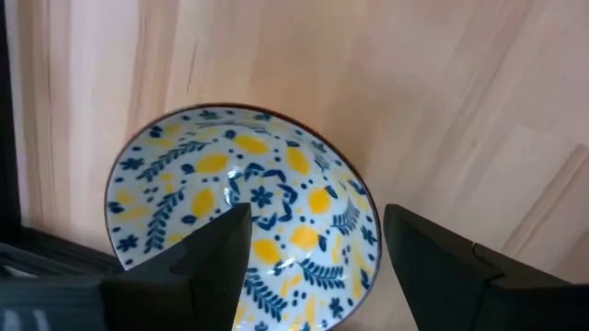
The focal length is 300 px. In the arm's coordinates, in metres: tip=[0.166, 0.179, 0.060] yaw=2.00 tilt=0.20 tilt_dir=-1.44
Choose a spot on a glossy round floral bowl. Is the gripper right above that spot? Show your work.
Glossy round floral bowl: at (219, 155)
Spot straight below the gripper: (332, 185)
Error right in the picture ~ -0.059 m
Error up in the picture ~ 0.012 m
Picture right, in the arm's axes = (cos(yaw), sin(yaw)) = (cos(2.00), sin(2.00)) = (-0.416, 0.909)
Picture up, in the arm's axes = (-sin(yaw), cos(yaw)) = (-0.909, -0.416)
Move = error right * picture right + error up * picture up = -0.059 * (-0.416, 0.909) + 0.012 * (-0.909, -0.416) = (0.014, -0.059) m
Target = tip + move = (0.166, 0.179) + (0.014, -0.059) = (0.180, 0.120) m
Distance to move = sqrt(0.014**2 + (-0.059)**2) = 0.061 m
Lined up (within 0.02 m)? 0.061 >= 0.02, so no
